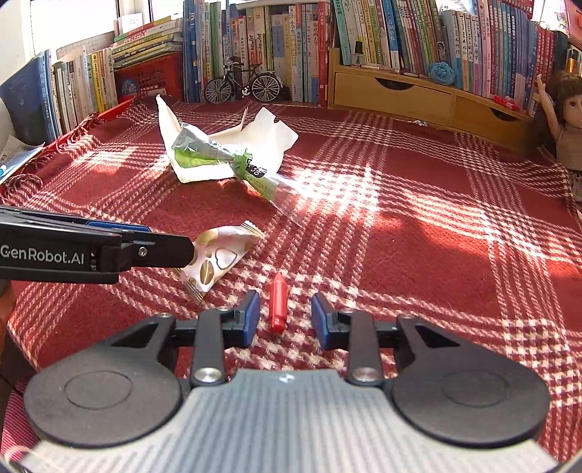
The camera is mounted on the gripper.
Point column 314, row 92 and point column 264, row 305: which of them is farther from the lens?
point column 314, row 92

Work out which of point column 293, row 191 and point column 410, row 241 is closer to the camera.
point column 410, row 241

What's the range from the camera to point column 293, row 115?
roughly 45.4 centimeters

